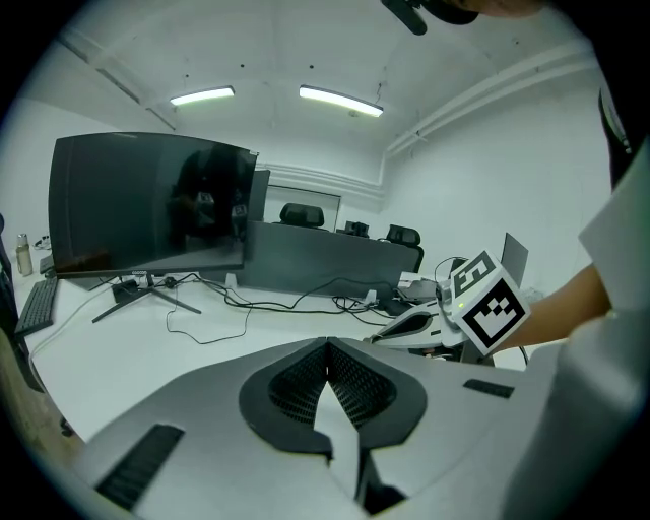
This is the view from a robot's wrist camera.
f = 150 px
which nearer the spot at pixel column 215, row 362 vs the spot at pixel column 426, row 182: the spot at pixel column 215, row 362
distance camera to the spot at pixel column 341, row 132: 283 cm
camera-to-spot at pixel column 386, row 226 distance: 329 cm
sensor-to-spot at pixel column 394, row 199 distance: 306 cm
